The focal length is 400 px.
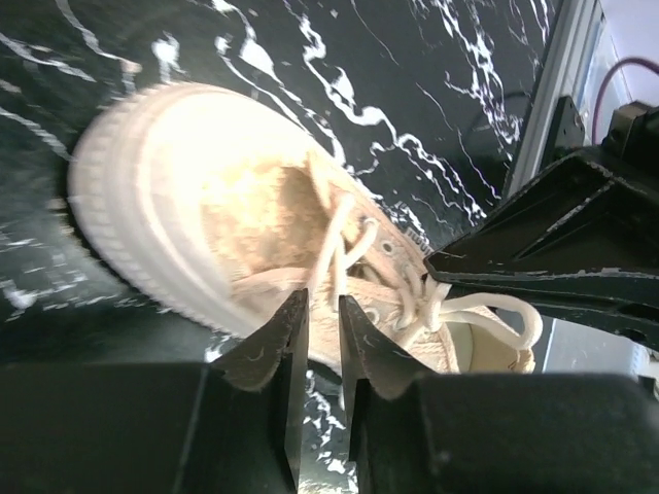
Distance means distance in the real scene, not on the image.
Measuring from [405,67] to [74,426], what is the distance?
30.5 cm

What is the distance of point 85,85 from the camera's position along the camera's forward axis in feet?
0.524

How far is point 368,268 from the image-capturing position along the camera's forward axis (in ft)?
0.606

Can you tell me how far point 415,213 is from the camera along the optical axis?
296 millimetres

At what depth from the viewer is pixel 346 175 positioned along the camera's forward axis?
0.189 m

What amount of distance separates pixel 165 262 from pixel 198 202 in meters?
0.024

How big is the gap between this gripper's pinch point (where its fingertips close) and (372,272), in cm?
4.3

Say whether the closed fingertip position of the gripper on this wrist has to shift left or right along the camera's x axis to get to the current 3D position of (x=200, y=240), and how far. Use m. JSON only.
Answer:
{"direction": "left", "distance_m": 0.043}

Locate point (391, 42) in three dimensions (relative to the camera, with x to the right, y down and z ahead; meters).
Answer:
(0.043, -0.146, 0.279)

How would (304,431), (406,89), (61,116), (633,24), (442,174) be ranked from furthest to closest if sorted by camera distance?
(633,24)
(442,174)
(406,89)
(304,431)
(61,116)

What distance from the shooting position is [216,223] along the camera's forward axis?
145 mm

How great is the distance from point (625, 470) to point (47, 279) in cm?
17.9

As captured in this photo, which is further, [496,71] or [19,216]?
[496,71]

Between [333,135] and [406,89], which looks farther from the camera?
[406,89]

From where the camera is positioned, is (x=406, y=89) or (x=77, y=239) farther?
(x=406, y=89)

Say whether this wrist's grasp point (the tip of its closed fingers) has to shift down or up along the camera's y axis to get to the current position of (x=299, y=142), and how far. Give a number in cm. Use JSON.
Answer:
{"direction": "up", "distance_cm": 6.5}

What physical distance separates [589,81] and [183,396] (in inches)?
25.85

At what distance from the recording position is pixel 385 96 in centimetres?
27.5

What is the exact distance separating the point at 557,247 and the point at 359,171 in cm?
13.3

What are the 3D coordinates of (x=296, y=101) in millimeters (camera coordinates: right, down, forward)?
(-20, -85, 227)

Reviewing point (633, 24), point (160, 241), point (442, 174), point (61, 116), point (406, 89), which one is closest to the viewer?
point (160, 241)

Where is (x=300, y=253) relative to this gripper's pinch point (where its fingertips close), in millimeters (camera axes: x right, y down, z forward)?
(-12, -18, 36)

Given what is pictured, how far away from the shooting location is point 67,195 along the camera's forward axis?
156mm

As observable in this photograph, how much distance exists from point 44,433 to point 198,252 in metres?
0.112

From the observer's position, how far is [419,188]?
0.300m

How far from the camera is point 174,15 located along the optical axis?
18.2cm

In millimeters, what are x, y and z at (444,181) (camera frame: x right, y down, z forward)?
(90, -55, 320)
